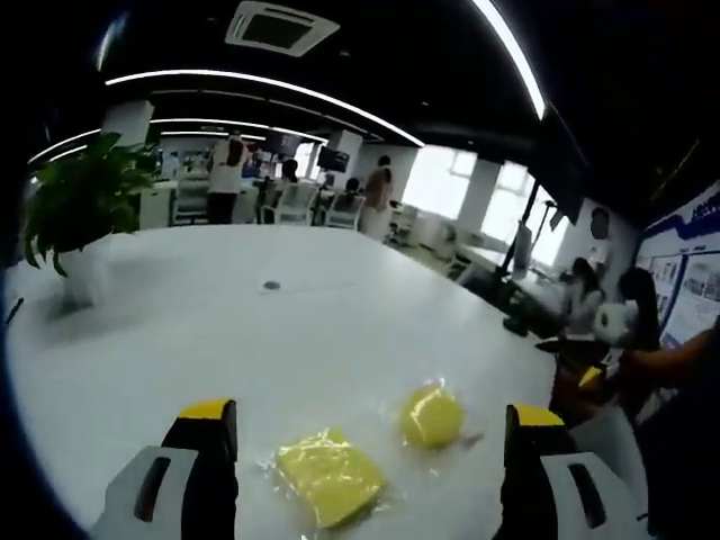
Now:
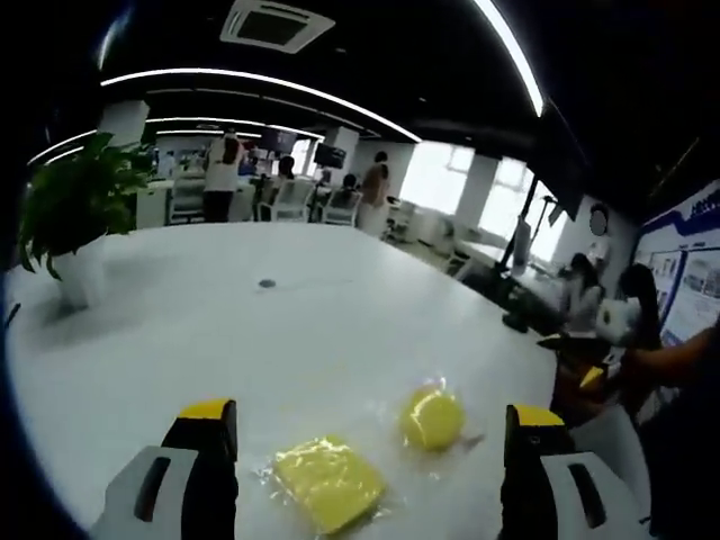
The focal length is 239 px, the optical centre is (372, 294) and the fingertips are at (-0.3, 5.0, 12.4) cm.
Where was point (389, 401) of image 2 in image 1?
[389, 400]
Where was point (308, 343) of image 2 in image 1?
[311, 344]
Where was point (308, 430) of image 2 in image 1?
[310, 426]
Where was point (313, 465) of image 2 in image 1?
[316, 459]
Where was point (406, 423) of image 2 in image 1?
[406, 422]
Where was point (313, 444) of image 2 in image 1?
[316, 439]
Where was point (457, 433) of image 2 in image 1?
[456, 432]
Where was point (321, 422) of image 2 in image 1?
[322, 419]
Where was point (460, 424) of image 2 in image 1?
[459, 423]
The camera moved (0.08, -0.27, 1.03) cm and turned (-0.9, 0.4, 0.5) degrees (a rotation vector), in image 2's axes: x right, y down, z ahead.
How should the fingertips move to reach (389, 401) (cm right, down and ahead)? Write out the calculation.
In image 1: (389, 400)
Lens distortion: small
With the camera's turn undone = (389, 400) rotated by (0.9, -0.4, -0.5) degrees = (388, 395)
Shift in y = 395 - 401 = -6 px, too small to triangulate
Depth by eye ≈ 30.7 cm
Right of the camera ≈ 2.4 cm
Down from the camera ≈ 14.8 cm
Offset = (right, down, depth) - fingertips = (2.4, 14.8, 30.7) - (-0.3, 5.0, 12.4) = (2.7, 9.8, 18.3) cm
If I closed now, would that point be between the fingertips? no
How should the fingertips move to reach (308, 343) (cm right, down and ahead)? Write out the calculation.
In image 1: (311, 344)
Lens distortion: small
With the camera's turn undone = (311, 344) rotated by (0.9, -0.4, -0.5) degrees = (310, 341)
Shift in x = 310 - 308 = 2 px, too small to triangulate
Depth by eye ≈ 37.0 cm
Right of the camera ≈ -10.2 cm
Down from the camera ≈ 8.0 cm
Offset = (right, down, depth) - fingertips = (-10.2, 8.0, 37.0) - (-0.3, 5.0, 12.4) = (-9.9, 3.0, 24.6) cm
If I closed now, would that point be between the fingertips? no
